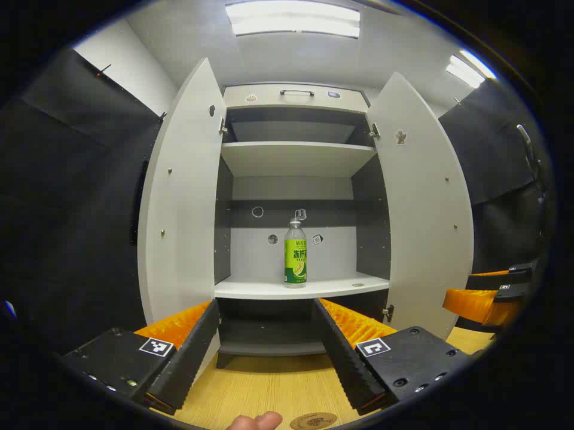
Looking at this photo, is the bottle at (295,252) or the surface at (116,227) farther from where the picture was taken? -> the surface at (116,227)
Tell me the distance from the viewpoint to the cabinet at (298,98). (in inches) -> 20 inches
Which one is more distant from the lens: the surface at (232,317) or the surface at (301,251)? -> the surface at (232,317)
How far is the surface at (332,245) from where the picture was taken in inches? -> 27 inches
